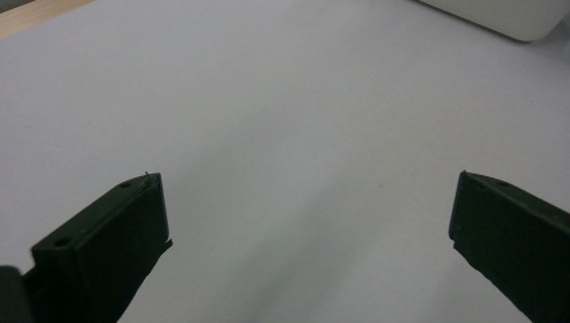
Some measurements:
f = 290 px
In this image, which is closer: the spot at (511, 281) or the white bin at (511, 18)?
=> the spot at (511, 281)
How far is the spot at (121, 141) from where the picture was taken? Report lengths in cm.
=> around 21.7 cm
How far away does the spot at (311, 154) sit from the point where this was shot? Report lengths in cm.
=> around 21.3 cm
